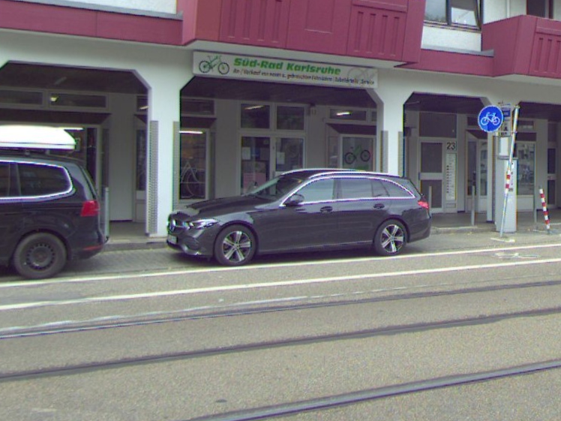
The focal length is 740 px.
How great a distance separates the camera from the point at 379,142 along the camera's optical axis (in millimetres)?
16155

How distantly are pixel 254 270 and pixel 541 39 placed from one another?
31.2 feet

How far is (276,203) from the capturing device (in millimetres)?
12245

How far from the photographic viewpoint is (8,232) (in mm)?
10899

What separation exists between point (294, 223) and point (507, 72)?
7858 mm

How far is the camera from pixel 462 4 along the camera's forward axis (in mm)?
18597

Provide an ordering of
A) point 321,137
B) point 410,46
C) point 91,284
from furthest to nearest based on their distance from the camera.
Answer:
point 321,137 > point 410,46 > point 91,284

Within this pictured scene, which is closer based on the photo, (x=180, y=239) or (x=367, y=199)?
(x=180, y=239)

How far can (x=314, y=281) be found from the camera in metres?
9.41

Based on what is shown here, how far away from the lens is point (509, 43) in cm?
1594

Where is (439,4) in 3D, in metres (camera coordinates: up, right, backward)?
(5.40, 4.31, -19.48)

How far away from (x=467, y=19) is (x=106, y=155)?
894 cm

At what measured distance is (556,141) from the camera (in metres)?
24.1

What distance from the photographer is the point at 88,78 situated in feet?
57.4

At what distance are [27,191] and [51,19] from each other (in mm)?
3368

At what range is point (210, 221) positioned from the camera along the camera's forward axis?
38.6ft

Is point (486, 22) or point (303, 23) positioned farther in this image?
point (486, 22)

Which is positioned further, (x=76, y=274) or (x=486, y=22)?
(x=486, y=22)

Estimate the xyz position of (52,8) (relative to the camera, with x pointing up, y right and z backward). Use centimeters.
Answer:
(324, -372, -1285)

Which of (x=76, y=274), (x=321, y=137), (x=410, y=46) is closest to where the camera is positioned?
(x=76, y=274)

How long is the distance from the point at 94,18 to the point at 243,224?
4.38m

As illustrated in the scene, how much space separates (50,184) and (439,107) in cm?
1326

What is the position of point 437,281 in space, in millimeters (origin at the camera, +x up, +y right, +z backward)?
(-853, 1951, -9012)
